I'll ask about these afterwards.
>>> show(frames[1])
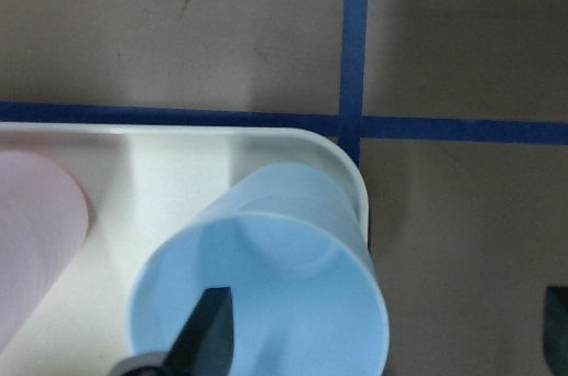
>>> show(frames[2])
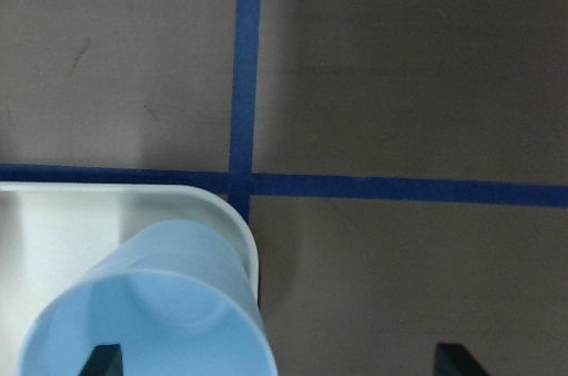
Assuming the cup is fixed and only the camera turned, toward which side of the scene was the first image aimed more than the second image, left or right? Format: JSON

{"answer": "left"}

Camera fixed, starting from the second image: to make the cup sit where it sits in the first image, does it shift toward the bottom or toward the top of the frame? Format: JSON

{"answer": "toward the top"}

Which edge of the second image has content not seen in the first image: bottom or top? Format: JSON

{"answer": "top"}

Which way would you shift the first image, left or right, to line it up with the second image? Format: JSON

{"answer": "left"}

